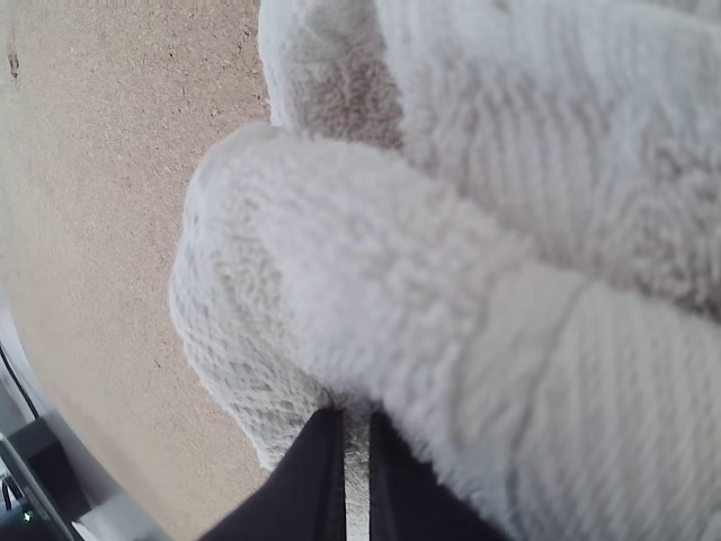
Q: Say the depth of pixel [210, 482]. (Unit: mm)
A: approx. 223 mm
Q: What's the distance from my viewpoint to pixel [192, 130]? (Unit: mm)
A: approx. 139 mm
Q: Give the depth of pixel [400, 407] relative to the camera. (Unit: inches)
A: approx. 3.3 in
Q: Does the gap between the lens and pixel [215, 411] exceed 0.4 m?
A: no
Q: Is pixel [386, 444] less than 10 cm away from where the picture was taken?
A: yes
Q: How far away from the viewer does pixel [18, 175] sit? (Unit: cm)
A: approx. 26.0 cm
